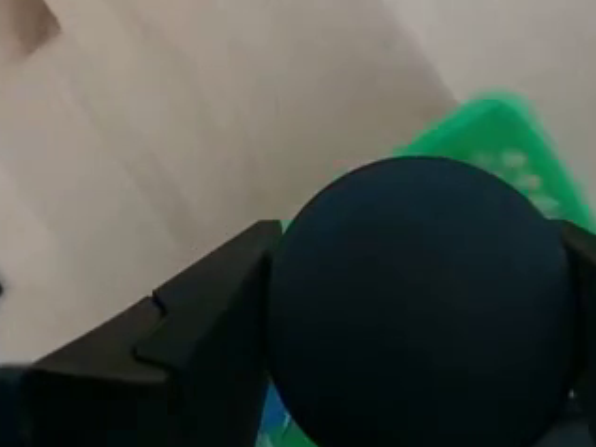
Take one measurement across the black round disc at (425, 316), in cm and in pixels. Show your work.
Physical size: about 4.2 cm
Opposite edges: (269, 316), (572, 316)
Size in pixels = 572 - 269 = 303 px
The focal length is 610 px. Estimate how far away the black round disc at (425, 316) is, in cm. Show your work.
Depth = focal length * physical size / size in pixels = 610 * 4.2 / 303 = 8.5 cm
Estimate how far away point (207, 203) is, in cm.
22.4
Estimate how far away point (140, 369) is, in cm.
5.7
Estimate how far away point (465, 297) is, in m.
0.081
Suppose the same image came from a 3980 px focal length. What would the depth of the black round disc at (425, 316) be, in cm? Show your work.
Depth = focal length * physical size / size in pixels = 3980 * 4.2 / 303 = 55.2 cm
